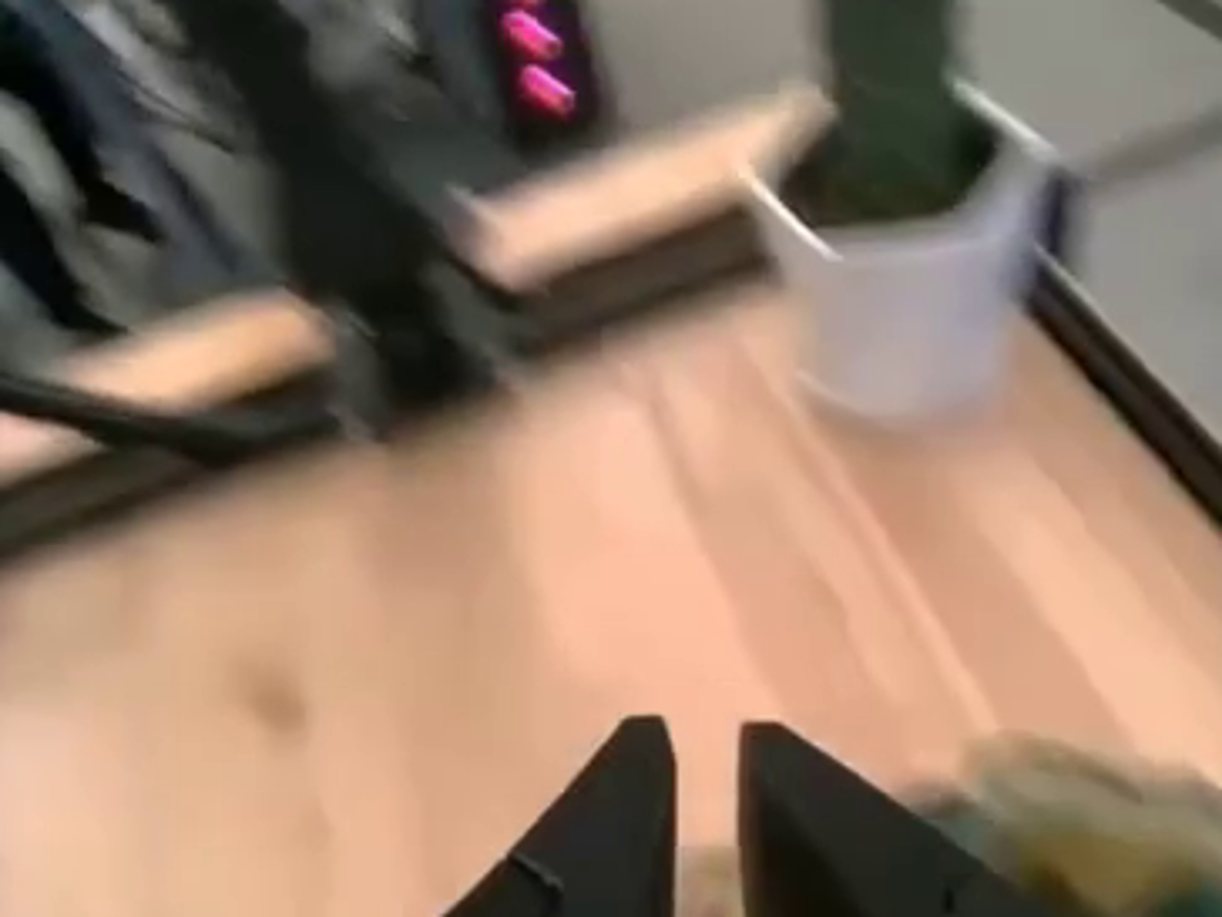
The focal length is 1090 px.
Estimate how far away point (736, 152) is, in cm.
81.5
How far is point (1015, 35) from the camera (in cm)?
232.5
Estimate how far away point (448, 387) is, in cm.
72.1
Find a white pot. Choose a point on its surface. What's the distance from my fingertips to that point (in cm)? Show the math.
Where the fingertips would meet: at (719, 770), depth ≈ 10.9 cm
White pot: at (904, 287), depth ≈ 53.0 cm
Ahead = object depth − fingertip depth = 53.0 − 10.9 = 42.1 cm
Right of the fingertips ≈ 13.1 cm
Down from the fingertips ≈ -16.3 cm
Total distance = √(ahead² + right² + down²) = √(42.1² + 13.1² + (-16.3)²) = 47.0 cm
